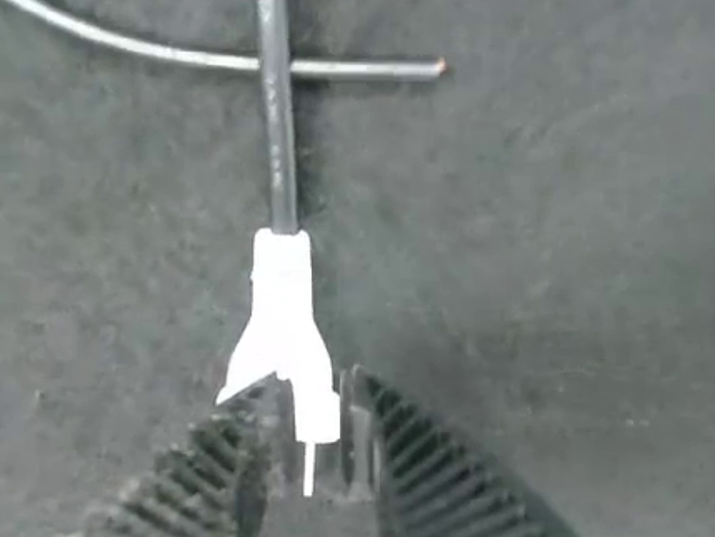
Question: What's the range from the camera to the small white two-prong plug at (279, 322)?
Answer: 13.2 cm.

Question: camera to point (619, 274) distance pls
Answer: 13.9 cm.

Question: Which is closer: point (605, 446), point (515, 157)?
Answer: Point (515, 157).

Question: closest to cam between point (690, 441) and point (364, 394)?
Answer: Point (364, 394).

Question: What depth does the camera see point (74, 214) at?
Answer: 13.6 cm.

